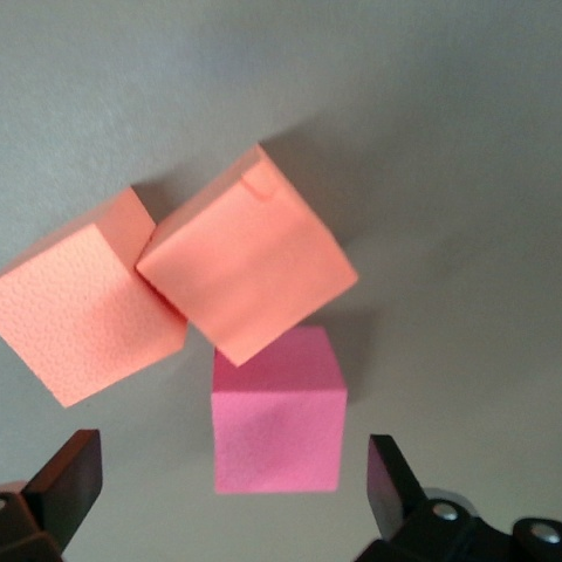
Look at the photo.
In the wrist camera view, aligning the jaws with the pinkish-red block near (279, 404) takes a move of 1.7 cm right and 0.7 cm up.
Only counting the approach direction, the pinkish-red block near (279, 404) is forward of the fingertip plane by 3.6 cm.
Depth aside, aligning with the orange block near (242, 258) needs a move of 0.3 cm right and 7.2 cm up.
